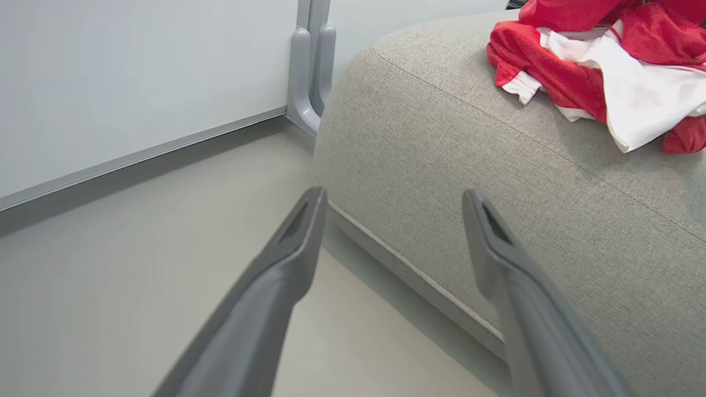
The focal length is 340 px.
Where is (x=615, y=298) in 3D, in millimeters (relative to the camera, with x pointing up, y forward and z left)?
(-91, 282, -236)

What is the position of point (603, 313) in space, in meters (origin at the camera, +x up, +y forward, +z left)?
(-0.108, 0.292, -0.231)

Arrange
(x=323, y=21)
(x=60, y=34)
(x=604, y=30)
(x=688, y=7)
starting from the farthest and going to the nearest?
(x=323, y=21) → (x=60, y=34) → (x=604, y=30) → (x=688, y=7)

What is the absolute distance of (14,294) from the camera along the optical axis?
43.0 cm

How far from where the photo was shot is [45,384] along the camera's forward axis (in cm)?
37.5

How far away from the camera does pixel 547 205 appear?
0.293 meters

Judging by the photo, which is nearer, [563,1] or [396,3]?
[563,1]

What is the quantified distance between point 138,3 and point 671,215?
1.985 feet

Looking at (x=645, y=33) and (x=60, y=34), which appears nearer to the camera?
(x=645, y=33)

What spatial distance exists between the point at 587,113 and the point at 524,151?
74 mm

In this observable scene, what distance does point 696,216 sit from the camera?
0.253m

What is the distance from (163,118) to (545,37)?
0.526 metres

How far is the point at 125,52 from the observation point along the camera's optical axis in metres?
0.433

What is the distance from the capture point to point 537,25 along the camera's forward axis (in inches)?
12.29

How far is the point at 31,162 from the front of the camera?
431 mm

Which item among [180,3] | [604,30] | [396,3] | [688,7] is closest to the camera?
[688,7]

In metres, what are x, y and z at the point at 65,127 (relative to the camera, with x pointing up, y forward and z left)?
(0.089, 0.436, 0.358)

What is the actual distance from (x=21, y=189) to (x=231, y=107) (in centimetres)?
30.2

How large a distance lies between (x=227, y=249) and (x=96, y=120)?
24.4 centimetres

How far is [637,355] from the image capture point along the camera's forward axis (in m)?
0.288

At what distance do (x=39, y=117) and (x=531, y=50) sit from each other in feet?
1.815

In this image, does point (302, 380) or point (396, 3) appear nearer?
point (302, 380)

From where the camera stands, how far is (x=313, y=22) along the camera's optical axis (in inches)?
24.46
